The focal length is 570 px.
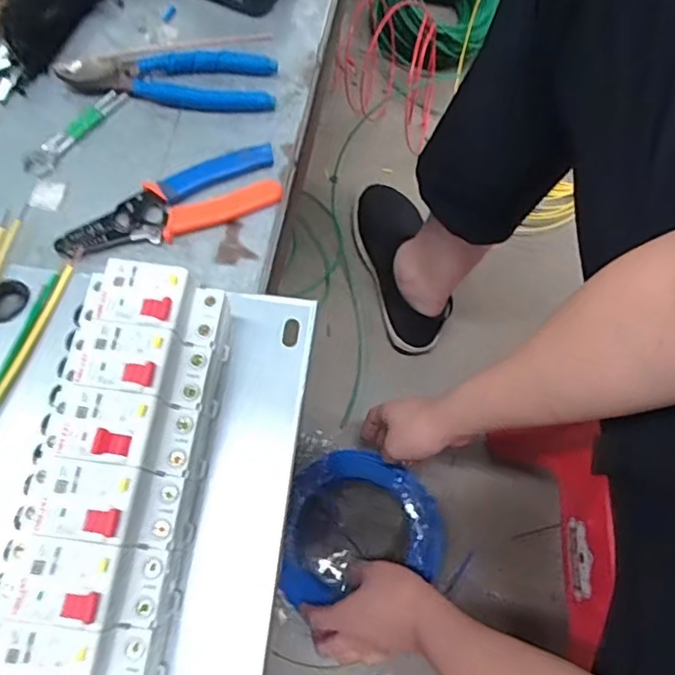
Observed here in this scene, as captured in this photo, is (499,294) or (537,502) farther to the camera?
(499,294)

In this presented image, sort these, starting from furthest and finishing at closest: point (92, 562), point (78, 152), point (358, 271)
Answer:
point (358, 271) > point (78, 152) > point (92, 562)

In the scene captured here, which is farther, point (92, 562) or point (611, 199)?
point (611, 199)

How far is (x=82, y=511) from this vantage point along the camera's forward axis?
26.9cm

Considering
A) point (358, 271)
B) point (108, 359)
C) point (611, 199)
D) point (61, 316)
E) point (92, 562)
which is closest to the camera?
point (92, 562)

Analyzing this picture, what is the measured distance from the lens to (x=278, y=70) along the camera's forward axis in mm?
465

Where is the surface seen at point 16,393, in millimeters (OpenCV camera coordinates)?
(-203, 36, 364)

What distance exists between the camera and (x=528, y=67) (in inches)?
19.29

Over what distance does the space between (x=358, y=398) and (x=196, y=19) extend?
1.709 feet

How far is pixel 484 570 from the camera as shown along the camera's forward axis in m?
0.756

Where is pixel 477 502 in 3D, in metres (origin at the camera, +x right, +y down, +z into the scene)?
(0.192, 0.226, 0.787)

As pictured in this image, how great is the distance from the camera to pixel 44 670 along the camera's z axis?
9.76 inches

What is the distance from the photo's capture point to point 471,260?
0.708 meters

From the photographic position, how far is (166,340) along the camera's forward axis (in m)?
0.300

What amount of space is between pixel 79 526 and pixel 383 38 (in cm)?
103.3

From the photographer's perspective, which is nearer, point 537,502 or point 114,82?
point 114,82

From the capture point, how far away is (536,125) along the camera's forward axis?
52.6 cm

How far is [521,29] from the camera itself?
46.9 cm

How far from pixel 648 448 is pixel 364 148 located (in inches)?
29.01

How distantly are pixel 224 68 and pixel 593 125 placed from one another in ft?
1.043

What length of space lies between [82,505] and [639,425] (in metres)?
0.384

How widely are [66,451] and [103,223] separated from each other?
0.620ft

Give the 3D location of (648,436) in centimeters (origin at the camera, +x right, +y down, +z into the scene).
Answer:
(22.8, 7.3, 42.2)
